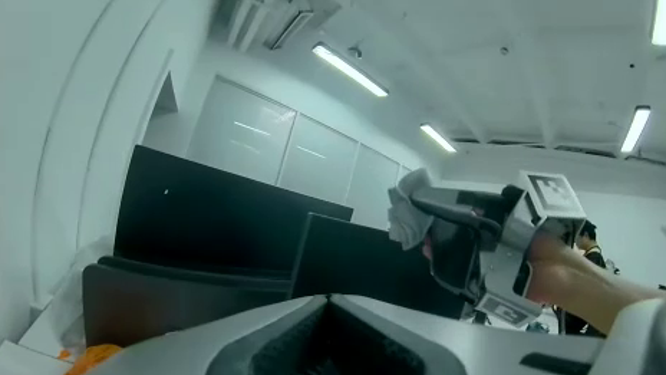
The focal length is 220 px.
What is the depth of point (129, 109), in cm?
81.5
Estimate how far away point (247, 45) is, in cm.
228.5
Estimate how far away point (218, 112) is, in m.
2.410
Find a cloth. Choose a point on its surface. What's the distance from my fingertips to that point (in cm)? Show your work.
Where the fingertips would meet: pixel (340, 292), depth ≈ 11.0 cm
Cloth: pixel (408, 221), depth ≈ 26.4 cm
Ahead = object depth − fingertip depth = 26.4 − 11.0 = 15.4 cm
Right of the fingertips ≈ 9.7 cm
Down from the fingertips ≈ -1.6 cm
Straight-line distance = √(ahead² + right² + down²) = √(15.4² + 9.7² + (-1.6)²) = 18.3 cm
